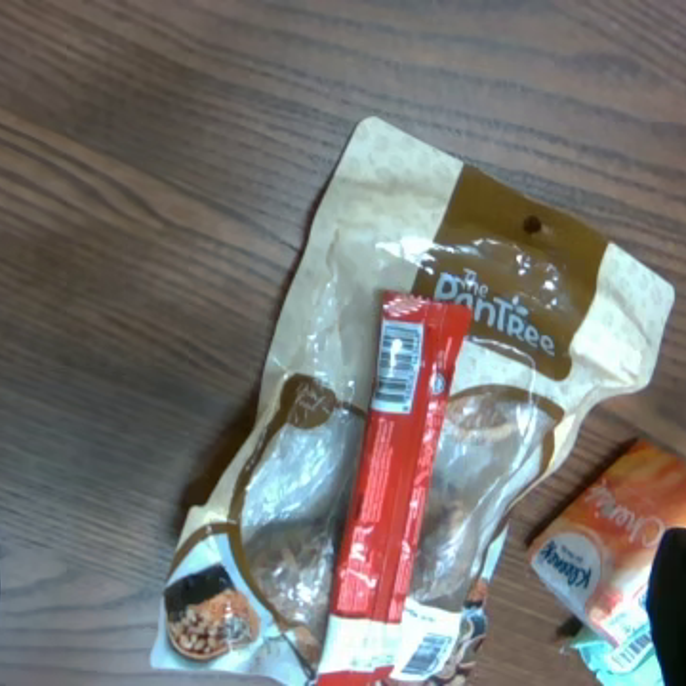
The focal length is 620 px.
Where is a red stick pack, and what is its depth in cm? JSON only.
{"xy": [422, 332], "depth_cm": 22.1}
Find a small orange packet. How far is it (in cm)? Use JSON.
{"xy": [656, 494], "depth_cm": 24.9}
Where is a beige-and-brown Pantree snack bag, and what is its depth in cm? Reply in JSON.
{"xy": [427, 231], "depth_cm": 23.0}
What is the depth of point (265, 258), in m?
0.24
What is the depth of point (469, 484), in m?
0.25
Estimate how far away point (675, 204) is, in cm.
25.9
